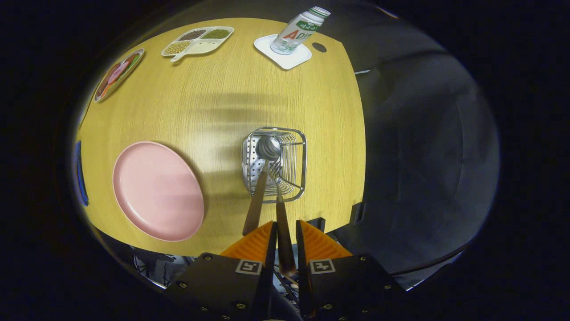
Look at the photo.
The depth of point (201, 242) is 8.8 inches.
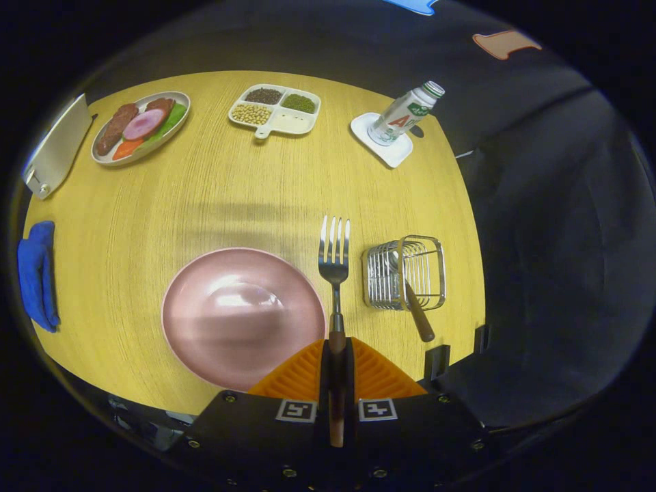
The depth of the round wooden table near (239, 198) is 11.3 inches.
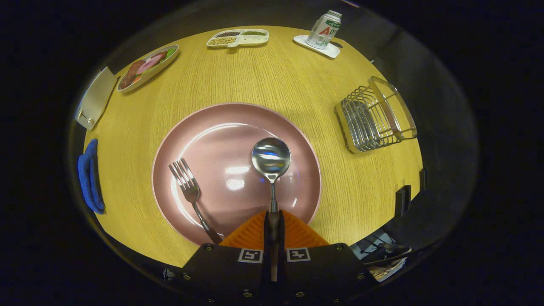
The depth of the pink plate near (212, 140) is 6.1 inches.
